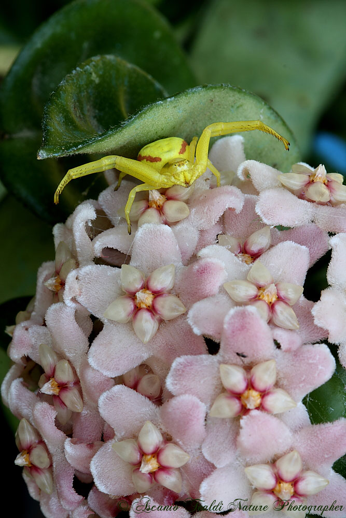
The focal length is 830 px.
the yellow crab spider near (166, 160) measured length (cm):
2.3
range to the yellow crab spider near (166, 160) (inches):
3.2
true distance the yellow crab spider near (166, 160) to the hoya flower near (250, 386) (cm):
2.4
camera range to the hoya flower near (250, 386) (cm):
7.0
